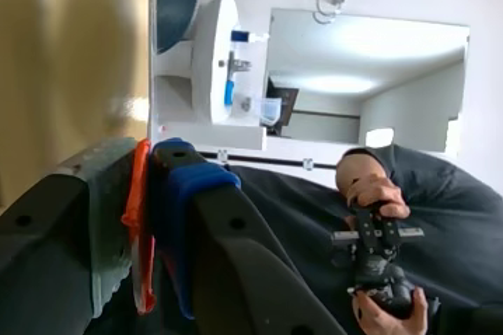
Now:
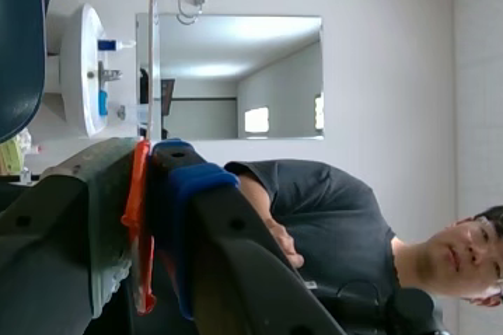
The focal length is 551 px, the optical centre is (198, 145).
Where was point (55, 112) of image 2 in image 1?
[181, 97]
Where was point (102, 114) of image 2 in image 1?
[227, 103]
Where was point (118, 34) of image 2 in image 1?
[252, 26]
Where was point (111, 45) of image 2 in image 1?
[244, 36]
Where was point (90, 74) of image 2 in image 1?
[220, 63]
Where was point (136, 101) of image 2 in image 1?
[262, 95]
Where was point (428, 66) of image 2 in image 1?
out of view
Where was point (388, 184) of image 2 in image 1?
out of view
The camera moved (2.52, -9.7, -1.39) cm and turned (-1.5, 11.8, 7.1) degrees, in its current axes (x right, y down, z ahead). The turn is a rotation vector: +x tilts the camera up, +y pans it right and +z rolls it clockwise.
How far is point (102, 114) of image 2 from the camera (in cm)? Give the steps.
Match in image 1: (227, 103)
Lens distortion: small
Corrected for the turn = (227, 103) rotated by (1.5, -11.8, -7.1) degrees = (107, 92)
Parallax in y = 92 - 114 = -22 px
Pixels from centre = 92 - 145 = -53 px
Depth = (focal length × move down - pixels from centre × move ahead) / parallax = (551 × (-9.7) - (-53) × (-1.39)) / (-22) = (-5344.7 - 73.67) / (-22) = -5418.37 / (-22) = 246.3 cm
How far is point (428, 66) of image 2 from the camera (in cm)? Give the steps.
Match in image 1: out of view, so can't triangulate
Depth ≈ 269.4 cm
